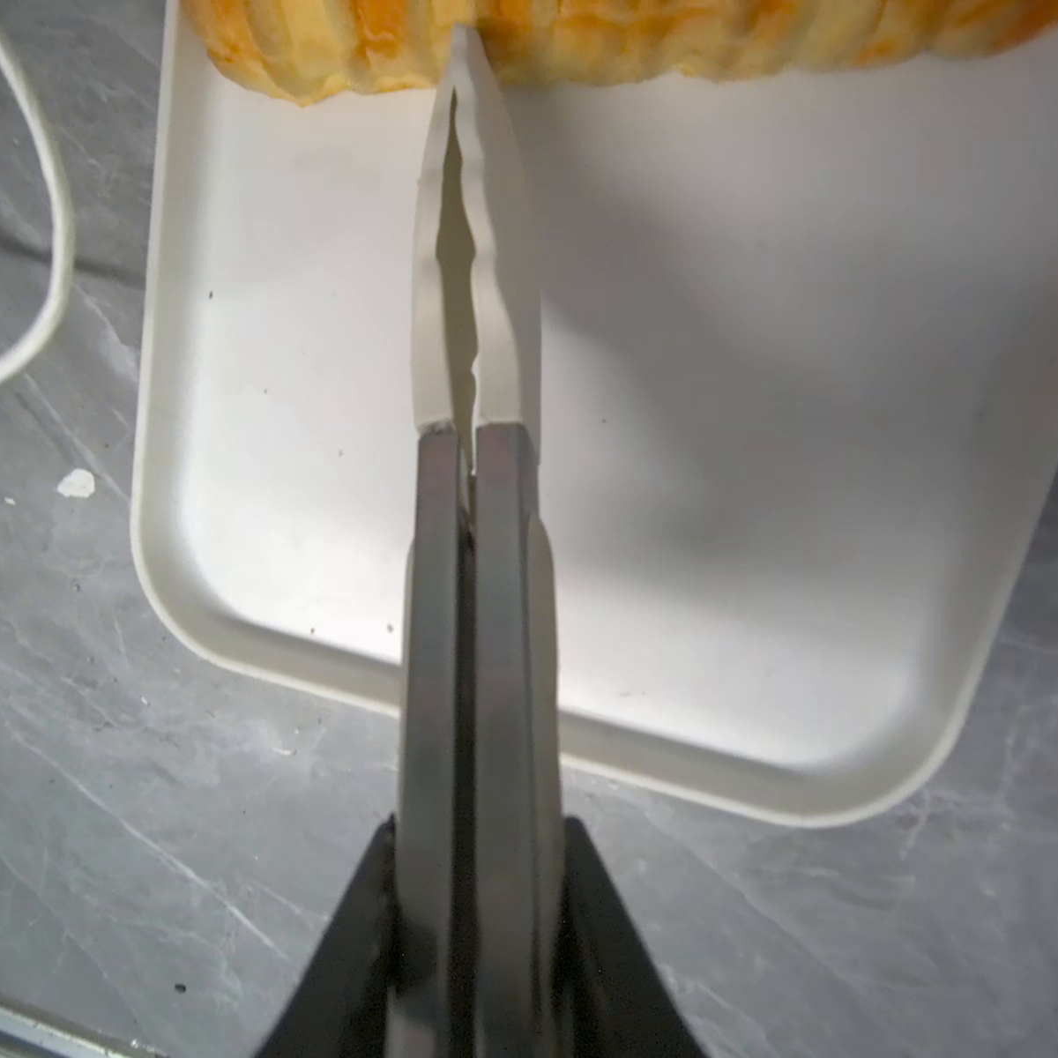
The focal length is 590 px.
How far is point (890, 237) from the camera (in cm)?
13.8
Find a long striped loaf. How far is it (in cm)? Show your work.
Pixel: (304, 49)
Edge pixels: (209, 52), (996, 52)
Size in the image = 996 - 209 = 787 px
Physical size: about 17.3 cm
Depth = focal length * physical size / size in the image = 590 * 17.3 / 787 = 13.0 cm
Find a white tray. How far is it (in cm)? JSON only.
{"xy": [838, 255], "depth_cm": 14.0}
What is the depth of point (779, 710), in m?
0.160
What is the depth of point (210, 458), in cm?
17.3
